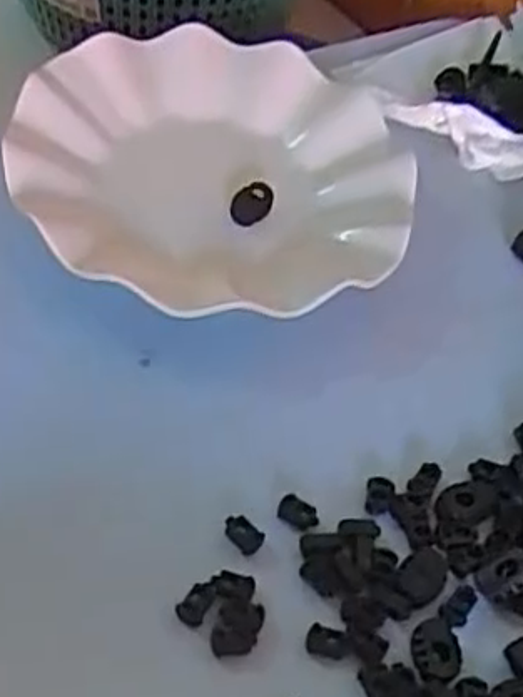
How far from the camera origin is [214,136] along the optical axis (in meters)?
0.491

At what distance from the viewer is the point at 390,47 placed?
0.570 metres

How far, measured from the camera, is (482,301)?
0.457 metres

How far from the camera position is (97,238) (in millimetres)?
439

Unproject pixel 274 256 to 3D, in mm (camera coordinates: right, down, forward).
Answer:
(6, -41, 454)

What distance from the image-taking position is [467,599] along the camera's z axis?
1.156ft

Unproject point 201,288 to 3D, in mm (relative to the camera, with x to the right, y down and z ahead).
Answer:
(-26, -26, 433)

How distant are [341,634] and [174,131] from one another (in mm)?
267

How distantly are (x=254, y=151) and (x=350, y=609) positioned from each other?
23.9 cm

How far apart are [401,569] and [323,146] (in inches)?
9.18

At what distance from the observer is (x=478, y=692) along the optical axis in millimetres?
328

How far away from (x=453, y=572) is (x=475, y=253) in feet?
0.558

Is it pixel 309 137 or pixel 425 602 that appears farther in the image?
pixel 309 137

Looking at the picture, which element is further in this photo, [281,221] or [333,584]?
[281,221]

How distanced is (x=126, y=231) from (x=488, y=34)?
25.4 centimetres

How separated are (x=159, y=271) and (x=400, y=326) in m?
0.107

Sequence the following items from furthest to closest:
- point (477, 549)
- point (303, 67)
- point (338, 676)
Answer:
point (303, 67) > point (477, 549) > point (338, 676)

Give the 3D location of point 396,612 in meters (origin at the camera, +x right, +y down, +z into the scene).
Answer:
(0.048, 0.093, 0.344)

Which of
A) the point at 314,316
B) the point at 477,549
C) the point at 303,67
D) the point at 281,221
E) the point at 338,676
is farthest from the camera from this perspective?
the point at 303,67

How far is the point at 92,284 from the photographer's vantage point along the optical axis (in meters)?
0.410

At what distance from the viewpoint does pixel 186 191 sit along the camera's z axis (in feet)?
1.529

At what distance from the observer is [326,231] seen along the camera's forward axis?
1.532 feet

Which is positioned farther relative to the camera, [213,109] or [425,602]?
[213,109]
